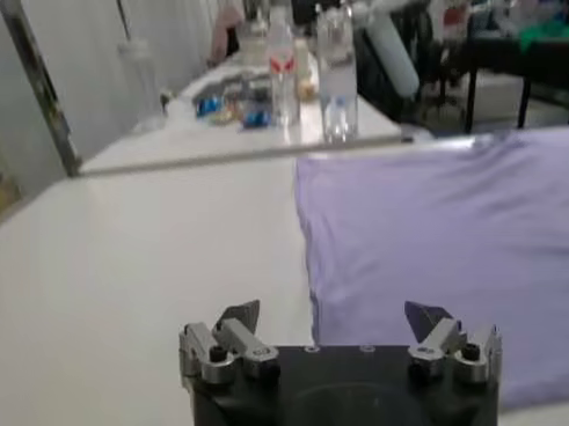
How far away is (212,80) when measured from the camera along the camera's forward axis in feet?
5.548

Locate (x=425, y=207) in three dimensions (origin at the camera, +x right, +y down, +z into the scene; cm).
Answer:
(16.0, -0.6, 42.2)

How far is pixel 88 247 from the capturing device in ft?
1.439

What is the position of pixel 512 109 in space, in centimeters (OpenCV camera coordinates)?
(213.9, -97.1, 344.2)

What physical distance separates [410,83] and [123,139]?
1.794 meters

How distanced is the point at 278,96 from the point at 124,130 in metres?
2.098

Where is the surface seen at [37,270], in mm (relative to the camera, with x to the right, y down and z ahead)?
(-255, 60, 409)

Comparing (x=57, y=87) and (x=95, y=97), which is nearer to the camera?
(x=57, y=87)

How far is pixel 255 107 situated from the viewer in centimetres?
97.7

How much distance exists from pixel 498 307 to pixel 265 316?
6.91 inches

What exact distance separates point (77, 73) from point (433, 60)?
294.6cm

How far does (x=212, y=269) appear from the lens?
36.9cm

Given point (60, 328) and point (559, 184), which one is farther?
point (559, 184)

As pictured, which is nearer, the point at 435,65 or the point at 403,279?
the point at 403,279

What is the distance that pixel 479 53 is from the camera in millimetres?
2649

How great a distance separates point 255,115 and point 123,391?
0.669 metres

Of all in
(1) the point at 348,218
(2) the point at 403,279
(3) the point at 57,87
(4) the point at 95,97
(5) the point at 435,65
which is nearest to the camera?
(2) the point at 403,279

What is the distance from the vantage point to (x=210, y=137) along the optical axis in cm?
80.8

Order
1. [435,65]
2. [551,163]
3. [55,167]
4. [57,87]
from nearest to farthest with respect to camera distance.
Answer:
[551,163]
[55,167]
[57,87]
[435,65]

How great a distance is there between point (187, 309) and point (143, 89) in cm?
71.2

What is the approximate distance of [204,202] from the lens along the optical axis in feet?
1.674

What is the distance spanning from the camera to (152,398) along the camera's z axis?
0.807 feet

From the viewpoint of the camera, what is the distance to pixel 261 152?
683 millimetres
